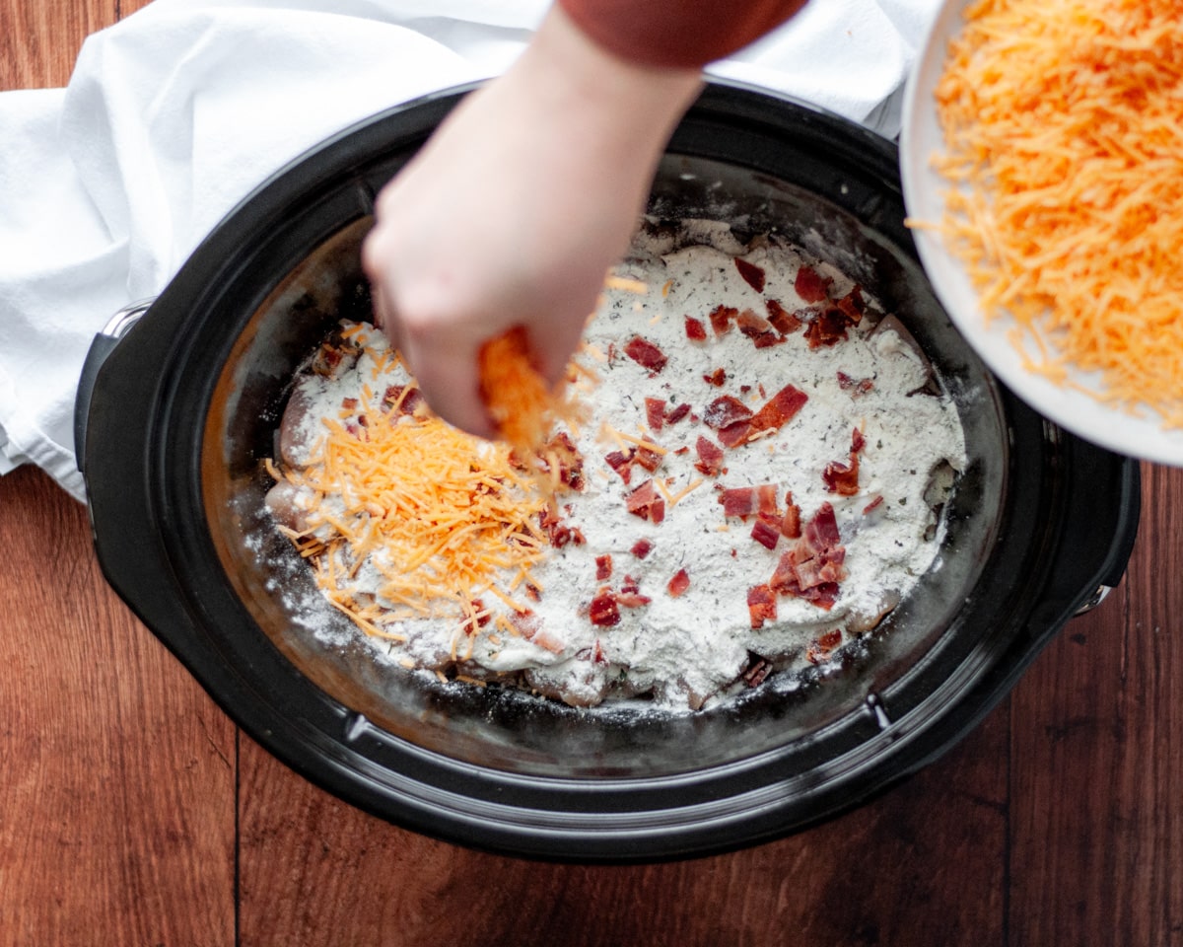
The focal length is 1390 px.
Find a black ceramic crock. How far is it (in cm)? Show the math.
Position in the image: (519, 745)
Edges: (85, 468), (1114, 581)
Size in the image = sqrt((1114 - 85)^2 + (581 - 468)^2) = 1035 px
Actual size ≈ 37.5 cm
Depth = focal length * actual size / size in the image = 1390 * 37.5 / 1035 = 50.4 cm
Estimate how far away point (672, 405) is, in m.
0.539
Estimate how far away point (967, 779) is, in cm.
57.8
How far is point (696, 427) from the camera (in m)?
0.539
